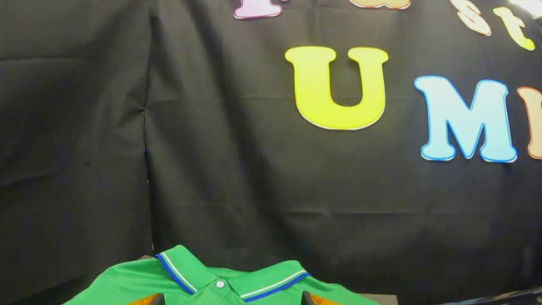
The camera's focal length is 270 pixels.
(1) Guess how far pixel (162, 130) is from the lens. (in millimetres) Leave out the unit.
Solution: 761
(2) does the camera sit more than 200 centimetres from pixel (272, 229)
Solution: no
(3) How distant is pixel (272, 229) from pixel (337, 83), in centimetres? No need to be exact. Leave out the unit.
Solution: 56
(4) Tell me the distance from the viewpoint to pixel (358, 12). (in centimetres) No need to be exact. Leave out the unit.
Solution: 78
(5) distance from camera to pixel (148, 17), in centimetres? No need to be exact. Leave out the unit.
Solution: 75
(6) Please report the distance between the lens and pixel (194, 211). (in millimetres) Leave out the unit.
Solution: 782
